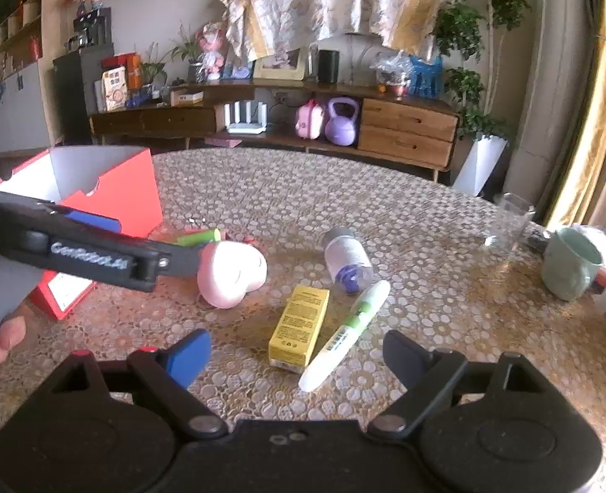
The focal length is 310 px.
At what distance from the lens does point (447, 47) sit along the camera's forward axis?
1.28 metres

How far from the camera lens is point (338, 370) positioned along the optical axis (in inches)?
9.50

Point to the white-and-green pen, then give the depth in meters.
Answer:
[345,336], 0.249 meters

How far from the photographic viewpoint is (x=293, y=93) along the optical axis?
6.090 ft

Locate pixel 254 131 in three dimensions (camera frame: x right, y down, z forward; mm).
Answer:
(-290, -697, 1794)

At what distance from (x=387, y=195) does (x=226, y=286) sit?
0.33m

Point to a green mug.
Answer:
(571, 264)

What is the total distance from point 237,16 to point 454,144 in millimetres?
1461

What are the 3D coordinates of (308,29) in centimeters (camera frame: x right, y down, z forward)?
(3.3, -123.8, 147.1)

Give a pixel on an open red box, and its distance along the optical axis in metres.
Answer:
(113, 193), 0.302 metres

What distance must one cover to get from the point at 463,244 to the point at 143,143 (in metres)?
2.44

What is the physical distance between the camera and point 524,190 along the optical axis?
140.1 cm

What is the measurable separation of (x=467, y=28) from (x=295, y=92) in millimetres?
1145

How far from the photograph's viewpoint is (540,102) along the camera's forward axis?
1.14 meters

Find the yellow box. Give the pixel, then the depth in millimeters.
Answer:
[299, 329], 236 millimeters

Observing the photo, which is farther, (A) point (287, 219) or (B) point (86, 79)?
(B) point (86, 79)

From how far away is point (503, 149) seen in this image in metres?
1.44

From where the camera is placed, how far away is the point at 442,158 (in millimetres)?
1513

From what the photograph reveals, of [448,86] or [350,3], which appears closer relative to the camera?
[350,3]

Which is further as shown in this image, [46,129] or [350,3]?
[46,129]

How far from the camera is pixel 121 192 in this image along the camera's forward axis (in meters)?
0.31

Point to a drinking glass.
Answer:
(509, 222)
